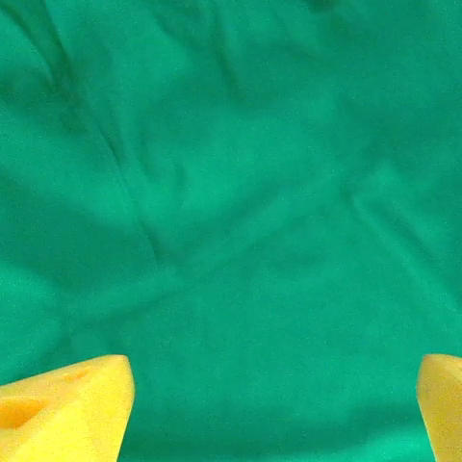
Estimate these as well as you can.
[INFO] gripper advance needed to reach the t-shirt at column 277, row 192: 0.156 m
